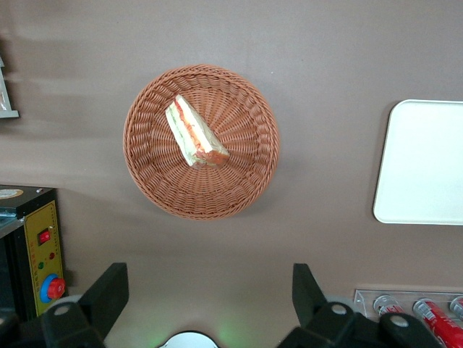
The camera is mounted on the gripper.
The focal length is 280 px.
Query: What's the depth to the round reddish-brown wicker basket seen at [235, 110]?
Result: Looks like 21.6 inches.
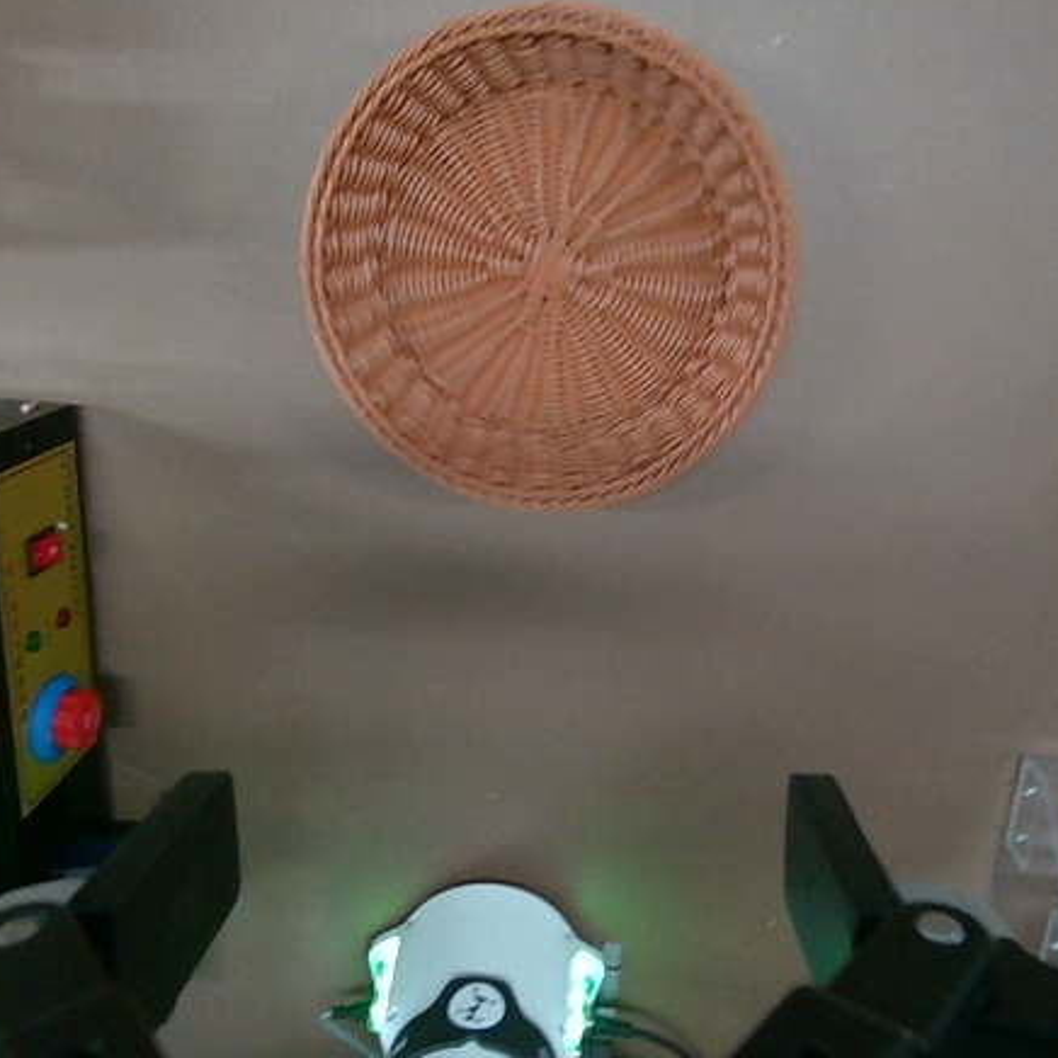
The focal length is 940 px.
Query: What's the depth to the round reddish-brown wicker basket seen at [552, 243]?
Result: Looks like 23.3 inches.
